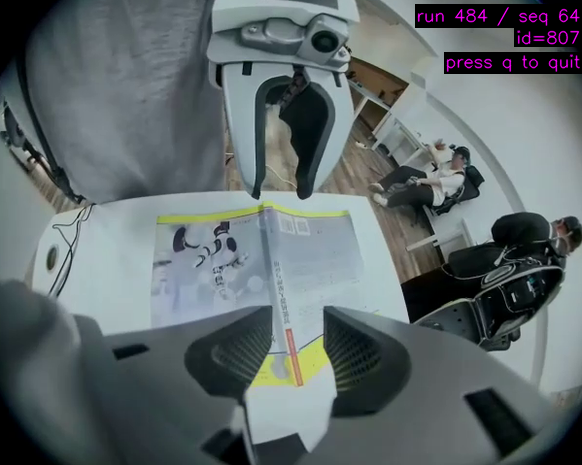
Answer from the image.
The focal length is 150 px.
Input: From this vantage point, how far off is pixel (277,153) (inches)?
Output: 58.9 in.
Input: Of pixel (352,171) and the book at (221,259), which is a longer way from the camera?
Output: Pixel (352,171).
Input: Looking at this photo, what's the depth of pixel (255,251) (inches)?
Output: 8.9 in.
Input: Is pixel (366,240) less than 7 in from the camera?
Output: No.
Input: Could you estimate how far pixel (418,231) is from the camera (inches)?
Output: 67.3 in.
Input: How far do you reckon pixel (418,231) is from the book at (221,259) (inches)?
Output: 97.0 in.
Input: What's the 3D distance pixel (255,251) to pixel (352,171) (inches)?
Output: 76.2 in.
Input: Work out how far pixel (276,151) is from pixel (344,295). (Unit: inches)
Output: 64.9 in.
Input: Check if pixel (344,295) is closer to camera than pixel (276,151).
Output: Yes.
